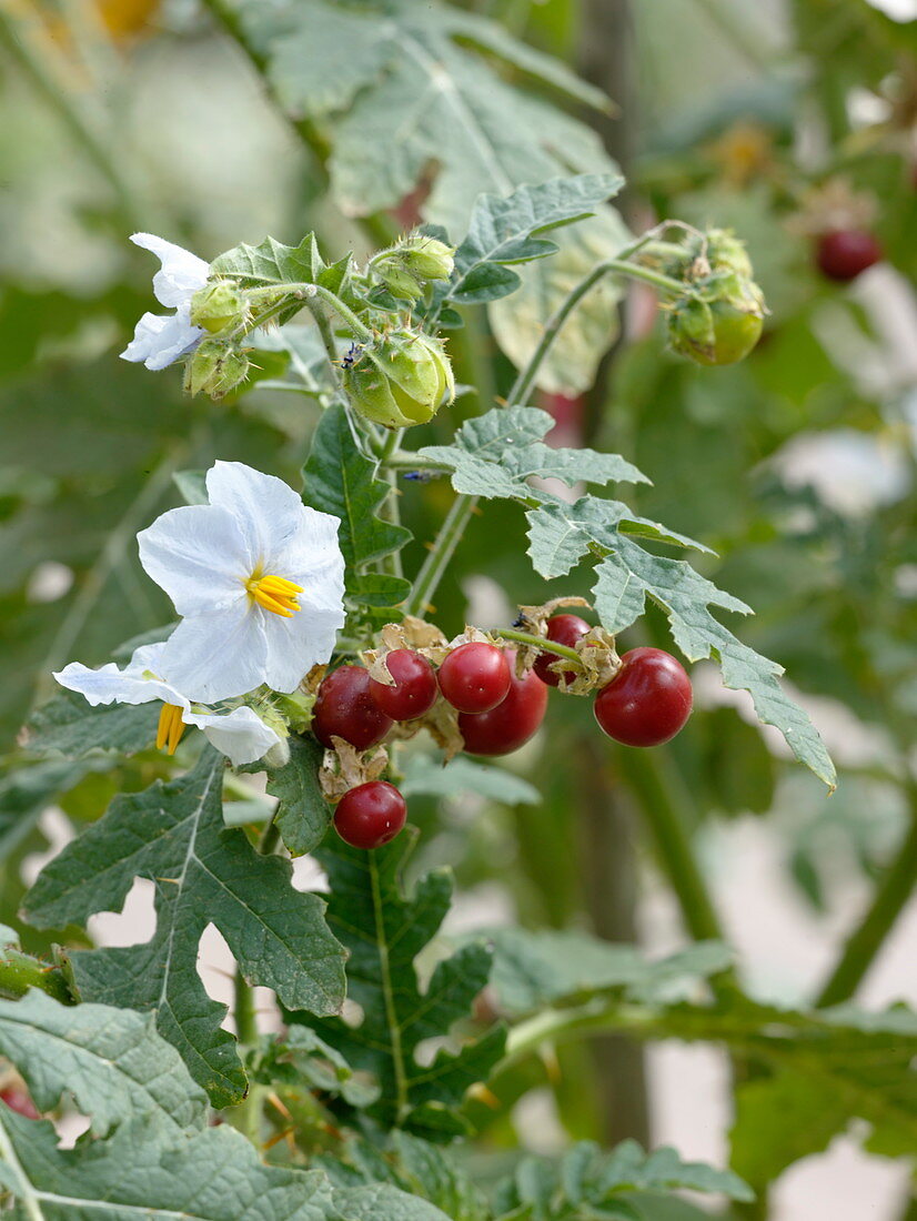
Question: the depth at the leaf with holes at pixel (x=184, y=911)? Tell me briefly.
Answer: The camera is 36.5 centimetres from the leaf with holes at pixel (x=184, y=911).

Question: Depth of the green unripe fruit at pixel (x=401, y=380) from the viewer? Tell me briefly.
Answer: That's 34.5 centimetres.

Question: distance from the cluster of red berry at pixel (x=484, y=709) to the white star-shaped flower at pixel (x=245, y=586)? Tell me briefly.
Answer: Estimated: 4.7 centimetres.

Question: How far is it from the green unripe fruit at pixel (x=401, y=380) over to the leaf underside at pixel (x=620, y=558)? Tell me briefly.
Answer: 4.8 centimetres

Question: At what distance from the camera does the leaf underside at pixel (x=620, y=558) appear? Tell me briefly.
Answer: Looks like 34.9 centimetres.

